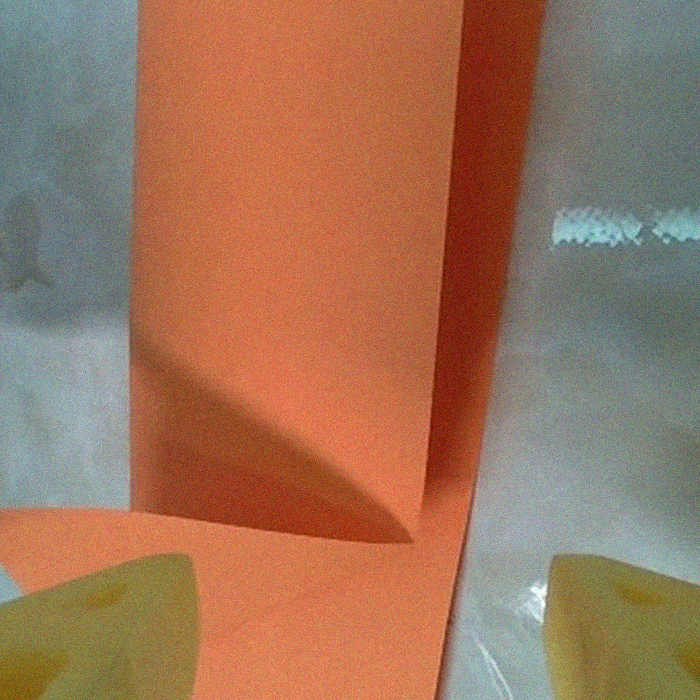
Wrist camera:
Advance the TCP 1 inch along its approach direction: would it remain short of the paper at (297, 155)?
Yes

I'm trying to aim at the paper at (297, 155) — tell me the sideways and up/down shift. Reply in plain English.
For a straight-on approach to the paper at (297, 155), shift the end effector 0.5 inches to the left and 1.3 inches up.

